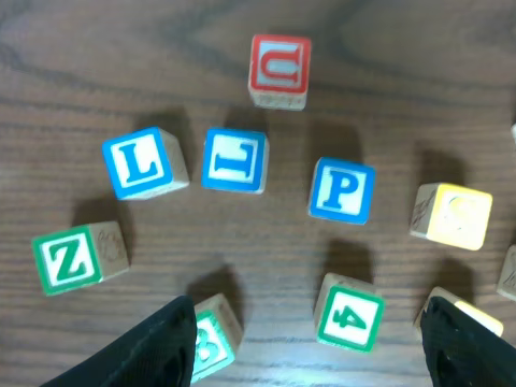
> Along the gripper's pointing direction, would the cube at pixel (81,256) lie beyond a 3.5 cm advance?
yep
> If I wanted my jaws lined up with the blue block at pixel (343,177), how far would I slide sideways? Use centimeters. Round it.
2 cm right or so.
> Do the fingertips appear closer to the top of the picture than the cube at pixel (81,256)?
Nope.
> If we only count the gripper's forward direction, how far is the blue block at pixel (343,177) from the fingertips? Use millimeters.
The blue block at pixel (343,177): 94 mm.
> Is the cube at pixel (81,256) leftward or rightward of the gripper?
Left, I think.
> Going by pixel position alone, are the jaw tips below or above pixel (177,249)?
The jaw tips appear below pixel (177,249) in the image.
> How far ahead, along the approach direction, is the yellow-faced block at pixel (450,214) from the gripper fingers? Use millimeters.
I'd say 88 mm.
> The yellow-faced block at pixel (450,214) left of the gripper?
nope
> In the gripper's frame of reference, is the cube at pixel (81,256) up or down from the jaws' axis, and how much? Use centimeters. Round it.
The gripper should go 3 cm down.
